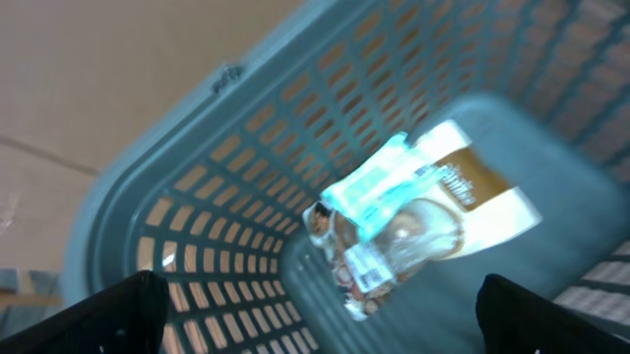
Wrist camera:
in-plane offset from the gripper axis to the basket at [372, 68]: 51mm to the right, then 34mm up
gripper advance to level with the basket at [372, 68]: 232mm
